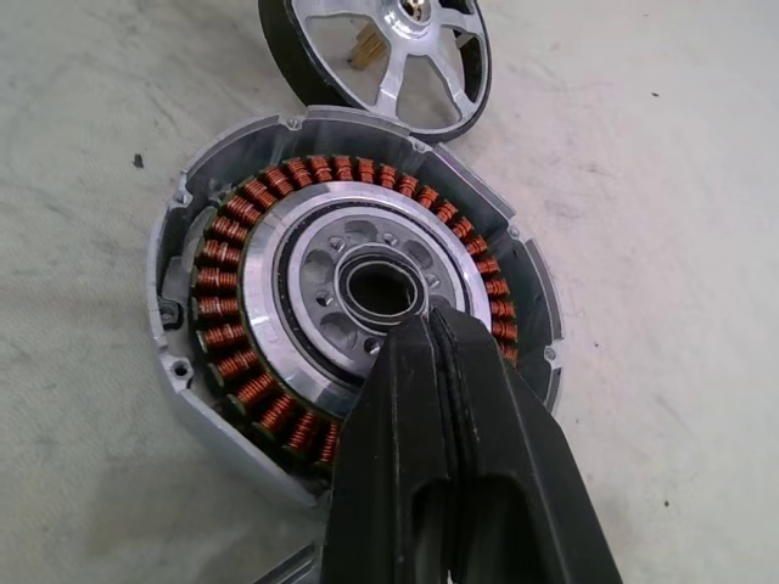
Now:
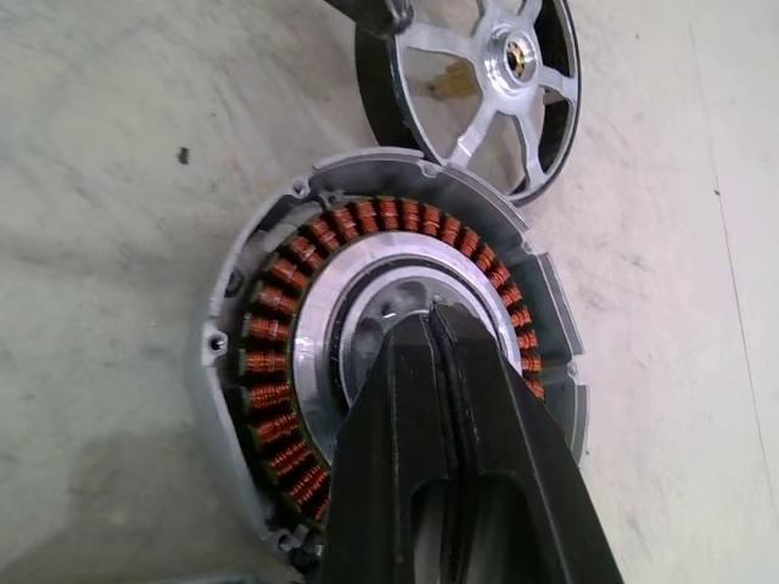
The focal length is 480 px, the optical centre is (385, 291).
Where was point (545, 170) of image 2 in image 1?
[474, 101]
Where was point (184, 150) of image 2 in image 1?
[137, 156]
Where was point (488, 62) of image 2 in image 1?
[388, 16]
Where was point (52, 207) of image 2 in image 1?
[32, 226]
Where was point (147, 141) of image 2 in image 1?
[103, 156]
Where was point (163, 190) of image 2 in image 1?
[127, 192]
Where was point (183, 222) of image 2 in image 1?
[151, 214]
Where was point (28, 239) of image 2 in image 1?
[17, 257]
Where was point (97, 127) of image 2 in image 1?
[55, 153]
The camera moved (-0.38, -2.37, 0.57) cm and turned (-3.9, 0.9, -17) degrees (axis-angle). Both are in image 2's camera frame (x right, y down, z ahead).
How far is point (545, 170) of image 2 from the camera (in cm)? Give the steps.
Match in image 1: (474, 101)
Lens distortion: small
Corrected for the turn = (474, 101) rotated by (3.9, -0.9, 17) degrees = (526, 98)
Disparity in y = 98 - 170 = -72 px
Pixels from centre = 98 - 291 = -193 px
Depth = (focal length * move down - pixels from centre * move ahead) / disparity = (480 * (-2.37) - (-193) * 0.57) / (-72) = (-1137.6 - (-110.01)) / (-72) = -1027.59 / (-72) = 14.3 cm
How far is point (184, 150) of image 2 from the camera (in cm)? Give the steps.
Match in image 1: (137, 156)
Lens distortion: small
Corrected for the turn = (137, 156) rotated by (3.9, -0.9, 17) degrees = (178, 48)
Disparity in y = 48 - 150 = -102 px
Pixels from centre = 48 - 291 = -243 px
Depth = (focal length * move down - pixels from centre * move ahead) / disparity = (480 * (-2.37) - (-243) * 0.57) / (-102) = (-1137.6 - (-138.51)) / (-102) = -999.09 / (-102) = 9.8 cm
